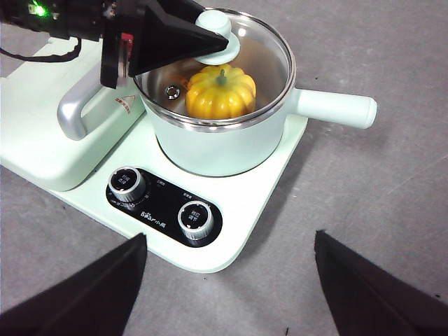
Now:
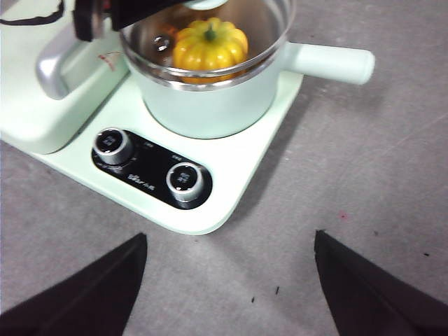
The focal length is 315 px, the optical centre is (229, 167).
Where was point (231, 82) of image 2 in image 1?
[242, 125]
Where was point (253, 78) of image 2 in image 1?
[262, 122]
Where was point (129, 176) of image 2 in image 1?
[142, 214]
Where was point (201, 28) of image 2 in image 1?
[213, 73]
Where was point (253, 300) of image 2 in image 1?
out of view
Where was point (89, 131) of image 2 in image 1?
[105, 169]
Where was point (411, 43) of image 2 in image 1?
[413, 84]
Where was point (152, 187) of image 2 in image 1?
[163, 225]
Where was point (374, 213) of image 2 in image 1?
[383, 252]
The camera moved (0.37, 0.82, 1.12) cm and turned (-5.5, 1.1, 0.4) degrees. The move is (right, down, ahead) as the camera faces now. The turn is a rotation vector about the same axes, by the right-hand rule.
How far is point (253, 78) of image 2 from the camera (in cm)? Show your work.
Match in image 1: (262, 122)
Lens distortion: small
Corrected for the turn = (262, 122) rotated by (5.5, -1.1, -0.4) degrees = (256, 91)
Parallax in y = 91 - 78 = 13 px
Pixels from centre = 91 - 167 = -76 px
Depth = (focal length * move down - pixels from centre * move ahead) / parallax = (315 * 0.82 - (-76) * 1.12) / 13 = (258.3 - (-85.12)) / 13 = 343.42 / 13 = 26.4 cm
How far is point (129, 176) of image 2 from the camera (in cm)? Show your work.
Match in image 1: (142, 214)
Lens distortion: small
Corrected for the turn = (142, 214) rotated by (5.5, -1.1, -0.4) degrees = (137, 184)
Parallax in x = 137 - 129 = 8 px, too small to triangulate
Depth by eye ~ 31.4 cm
